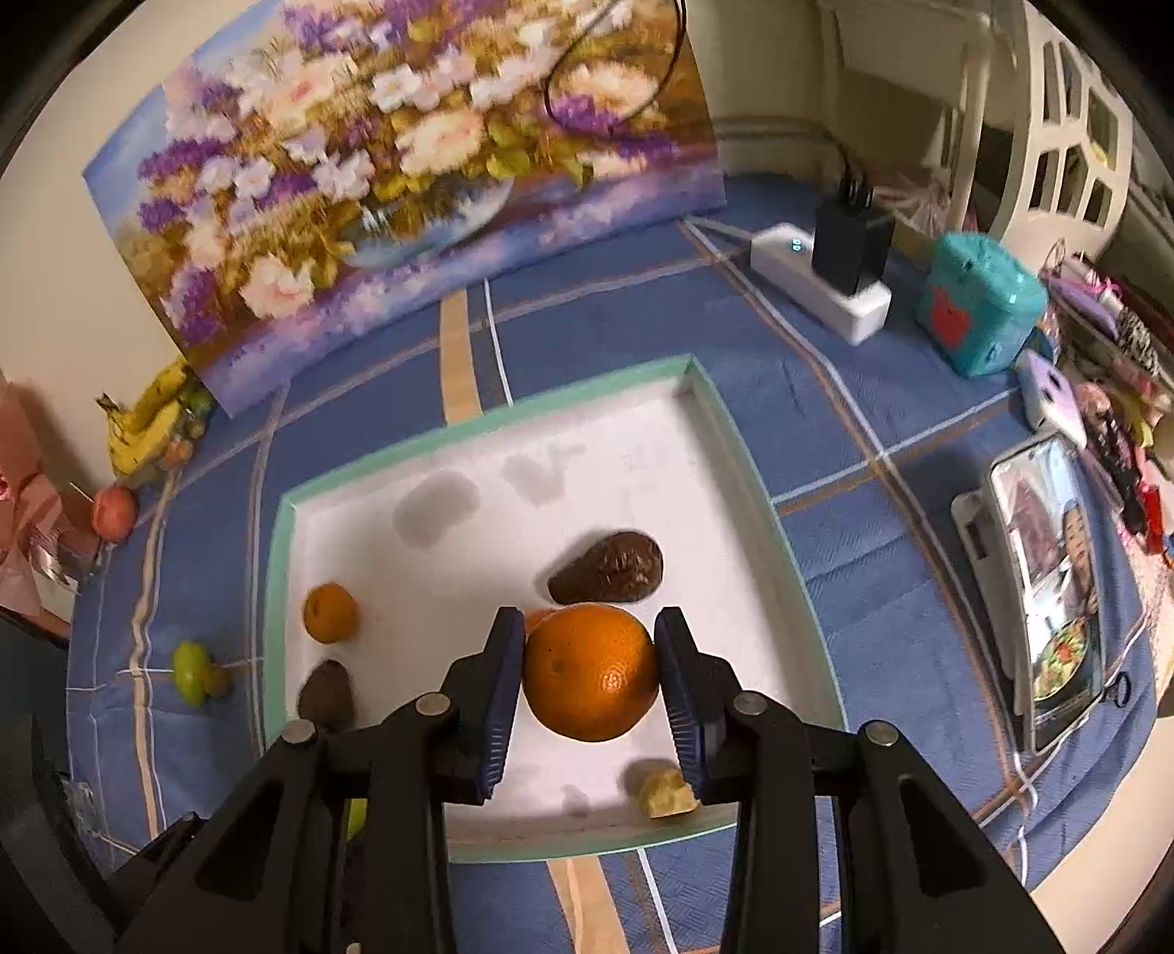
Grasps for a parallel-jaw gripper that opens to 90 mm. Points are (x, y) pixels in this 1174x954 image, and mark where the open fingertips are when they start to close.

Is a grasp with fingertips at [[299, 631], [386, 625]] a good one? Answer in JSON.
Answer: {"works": true}

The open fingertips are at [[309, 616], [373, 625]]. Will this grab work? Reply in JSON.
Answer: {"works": true}

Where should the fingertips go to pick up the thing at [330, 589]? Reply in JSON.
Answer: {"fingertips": [[310, 651], [373, 582]]}

